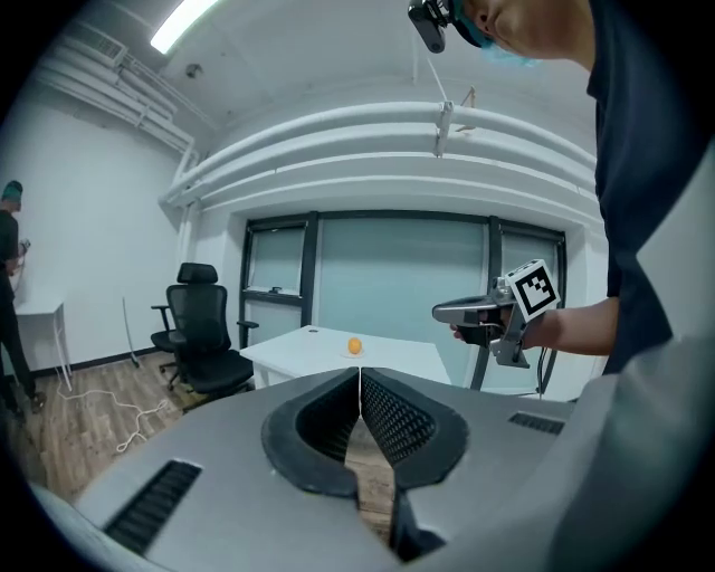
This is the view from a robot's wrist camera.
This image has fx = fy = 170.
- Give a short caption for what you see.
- Gripper view of a white-walled room
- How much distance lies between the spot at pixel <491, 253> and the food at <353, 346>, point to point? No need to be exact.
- 1.4 m
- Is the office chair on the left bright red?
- No, the office chair on the left is black.
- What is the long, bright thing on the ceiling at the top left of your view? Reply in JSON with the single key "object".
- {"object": "ceiling light"}
